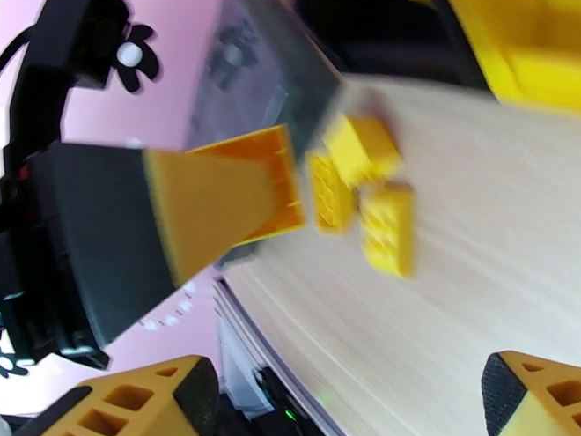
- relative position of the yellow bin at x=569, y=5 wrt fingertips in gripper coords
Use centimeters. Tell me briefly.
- Looks like 11.3 cm right, 10.5 cm up and 11.3 cm forward.
